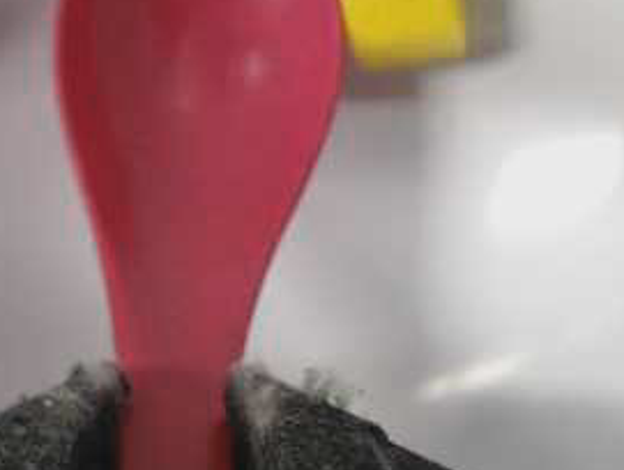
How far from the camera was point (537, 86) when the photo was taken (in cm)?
21.7

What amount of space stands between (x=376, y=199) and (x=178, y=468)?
2.97 inches

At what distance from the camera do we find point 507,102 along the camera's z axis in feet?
0.717

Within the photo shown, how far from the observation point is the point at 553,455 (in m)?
0.202

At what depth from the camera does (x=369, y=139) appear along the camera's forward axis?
0.223m

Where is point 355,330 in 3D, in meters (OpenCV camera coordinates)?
(0.007, 0.014, 0.225)

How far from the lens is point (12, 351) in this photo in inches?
8.16

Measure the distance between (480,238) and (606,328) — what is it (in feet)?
0.076

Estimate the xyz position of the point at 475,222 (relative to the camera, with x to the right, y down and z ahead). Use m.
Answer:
(0.024, -0.002, 0.221)

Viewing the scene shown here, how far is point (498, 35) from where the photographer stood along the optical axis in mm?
217

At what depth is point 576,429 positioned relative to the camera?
0.203m

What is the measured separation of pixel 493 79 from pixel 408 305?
0.035m

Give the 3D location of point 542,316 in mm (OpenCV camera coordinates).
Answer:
(33, 12, 216)

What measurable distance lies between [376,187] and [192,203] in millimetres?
49

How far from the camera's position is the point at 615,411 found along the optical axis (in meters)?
0.202

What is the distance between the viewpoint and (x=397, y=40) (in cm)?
20.9
